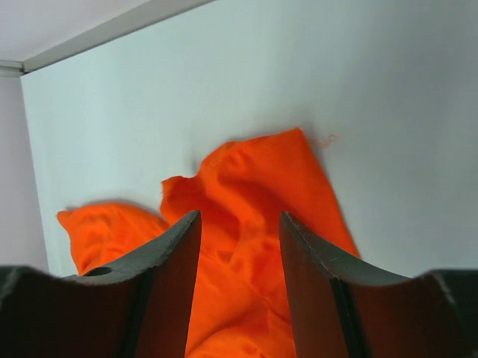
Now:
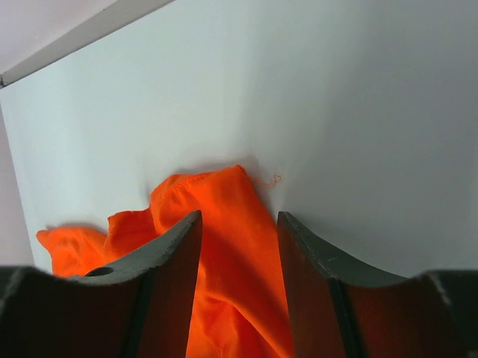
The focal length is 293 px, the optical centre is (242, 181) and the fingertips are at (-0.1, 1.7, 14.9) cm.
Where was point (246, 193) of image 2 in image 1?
[304, 152]
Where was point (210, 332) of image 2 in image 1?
[257, 280]
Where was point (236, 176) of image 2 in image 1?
[294, 138]
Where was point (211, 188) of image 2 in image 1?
[269, 150]
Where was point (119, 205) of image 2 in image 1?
[166, 175]
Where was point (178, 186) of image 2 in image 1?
[236, 149]
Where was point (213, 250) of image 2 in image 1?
[269, 205]
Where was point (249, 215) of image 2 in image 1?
[306, 172]
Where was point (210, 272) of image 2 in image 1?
[268, 220]
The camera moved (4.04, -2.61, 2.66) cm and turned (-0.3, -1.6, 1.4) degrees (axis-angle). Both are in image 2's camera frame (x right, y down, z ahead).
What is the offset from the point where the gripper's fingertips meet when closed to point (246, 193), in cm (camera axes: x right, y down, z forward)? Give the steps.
In image 1: (304, 152)
Lens distortion: small
With the camera's turn undone = (304, 152) rotated by (0.3, 1.6, -1.4) degrees = (312, 149)
Disparity in x = 312 − 246 = 66 px
Pixels from centre = 312 − 242 = 70 px
Depth = (focal length × move right − pixels from centre × move ahead) / disparity = (293 × 4.04 − 70 × 2.66) / 66 = (1183.72 − 186.2) / 66 = 997.52 / 66 = 15.1 cm
Right of the camera = (x − centre x) × depth / focal length = (246 − 242) × 15.1 / 293 = 0.2 cm
Down from the camera = (y − centre y) × depth / focal length = (193 − 181) × 15.1 / 293 = 0.6 cm
From the fingertips = (right, down, depth) − fingertips = (0.2, 0.6, 15.1) − (-0.1, 1.7, 14.9) = (0.3, -1.1, 0.2) cm
Would the fingertips close on that exact spot? maybe
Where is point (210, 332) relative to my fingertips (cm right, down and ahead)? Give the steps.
In image 1: (257, 280)
Lens distortion: small
With the camera's turn undone = (257, 280) rotated by (0.3, 1.6, -1.4) degrees = (268, 278)
Disparity in x = 268 − 210 = 58 px
Pixels from centre = 268 − 242 = 26 px
Depth = (focal length × move right − pixels from centre × move ahead) / disparity = (293 × 4.04 − 26 × 2.66) / 58 = (1183.72 − 69.16) / 58 = 1114.56 / 58 = 19.2 cm
Right of the camera = (x − centre x) × depth / focal length = (210 − 242) × 19.2 / 293 = -2.1 cm
Down from the camera = (y − centre y) × depth / focal length = (332 − 181) × 19.2 / 293 = 9.9 cm
From the fingertips = (right, down, depth) − fingertips = (-2.1, 9.9, 19.2) − (-0.1, 1.7, 14.9) = (-2.0, 8.2, 4.3) cm
Would the fingertips close on that exact spot? no
